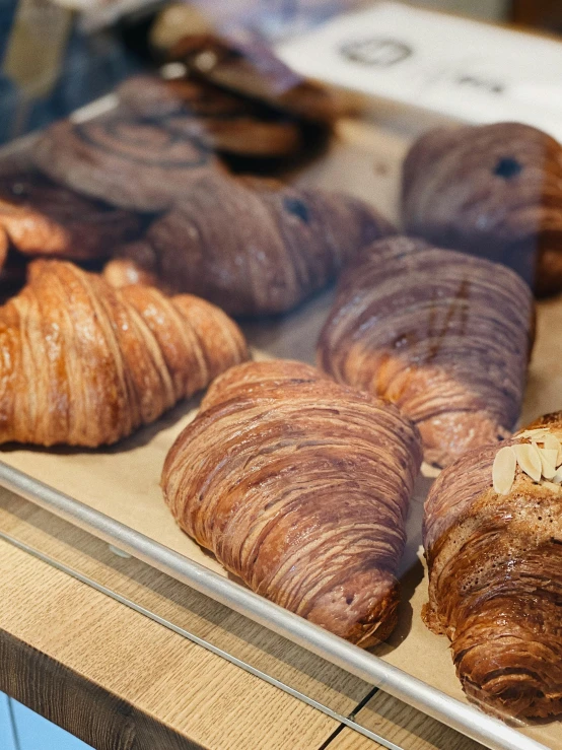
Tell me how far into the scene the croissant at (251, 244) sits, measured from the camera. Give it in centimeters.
81.0 centimeters.
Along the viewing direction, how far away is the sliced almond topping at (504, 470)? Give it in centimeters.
55.4 centimeters.
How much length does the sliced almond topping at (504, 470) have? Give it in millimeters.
19 millimeters.
